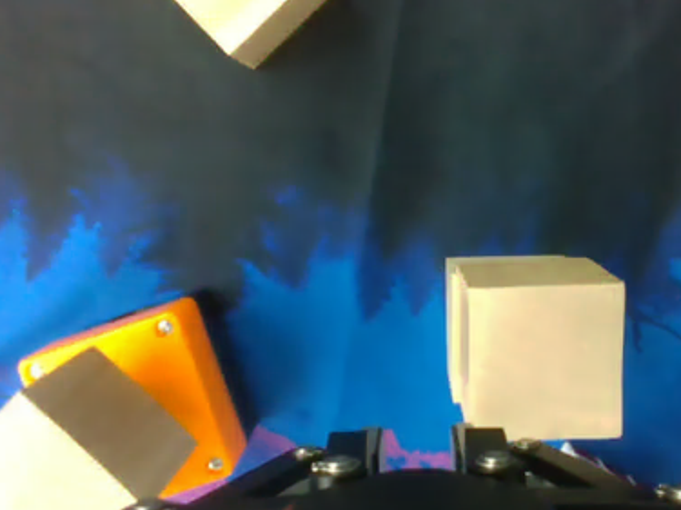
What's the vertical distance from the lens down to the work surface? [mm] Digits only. 413
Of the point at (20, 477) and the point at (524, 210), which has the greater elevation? point at (20, 477)
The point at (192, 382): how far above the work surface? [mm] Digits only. 62
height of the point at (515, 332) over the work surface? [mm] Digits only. 115
